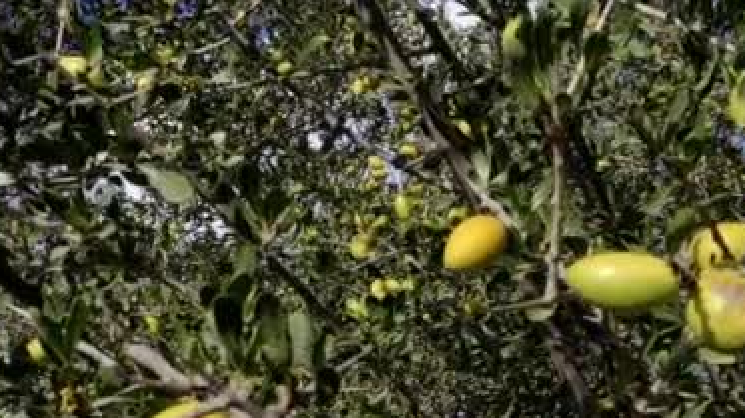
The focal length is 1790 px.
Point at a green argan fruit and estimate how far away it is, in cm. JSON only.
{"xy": [623, 281], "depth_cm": 51.1}
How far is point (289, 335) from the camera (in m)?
0.55
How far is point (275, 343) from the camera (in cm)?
53.1
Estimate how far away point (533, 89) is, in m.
0.52
